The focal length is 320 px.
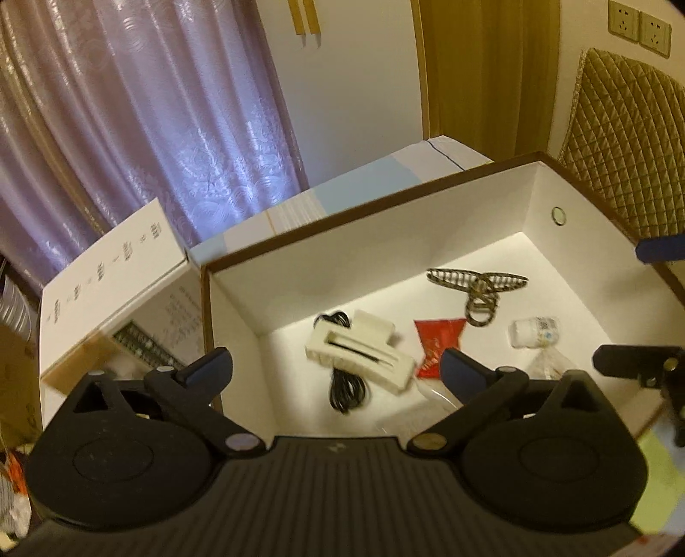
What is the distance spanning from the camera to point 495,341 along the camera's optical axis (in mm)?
270

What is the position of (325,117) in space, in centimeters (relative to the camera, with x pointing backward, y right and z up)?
(-86.1, -3.3, 45.6)

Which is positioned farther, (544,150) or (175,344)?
(544,150)

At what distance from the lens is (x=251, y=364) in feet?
0.86

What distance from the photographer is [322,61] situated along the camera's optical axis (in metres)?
0.69

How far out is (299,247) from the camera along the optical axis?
0.25 m

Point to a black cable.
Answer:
(345, 388)

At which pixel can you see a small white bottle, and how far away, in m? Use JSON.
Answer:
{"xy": [535, 332], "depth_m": 0.241}

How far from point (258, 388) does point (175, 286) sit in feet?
0.36

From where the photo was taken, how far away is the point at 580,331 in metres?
0.25

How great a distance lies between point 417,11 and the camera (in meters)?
0.35

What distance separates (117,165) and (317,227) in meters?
1.13

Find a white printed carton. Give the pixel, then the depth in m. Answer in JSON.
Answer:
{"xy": [111, 274], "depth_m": 0.229}

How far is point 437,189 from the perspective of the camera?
0.836 feet

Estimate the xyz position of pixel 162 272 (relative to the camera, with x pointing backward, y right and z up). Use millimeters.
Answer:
(-218, -133, 1)

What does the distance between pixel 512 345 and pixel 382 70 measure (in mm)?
522

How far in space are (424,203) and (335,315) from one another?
0.415 ft

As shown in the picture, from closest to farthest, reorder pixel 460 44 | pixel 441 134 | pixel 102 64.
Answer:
pixel 460 44
pixel 441 134
pixel 102 64

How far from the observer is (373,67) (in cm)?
53.0

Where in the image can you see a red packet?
[439, 343]

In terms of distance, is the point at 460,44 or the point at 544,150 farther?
the point at 544,150
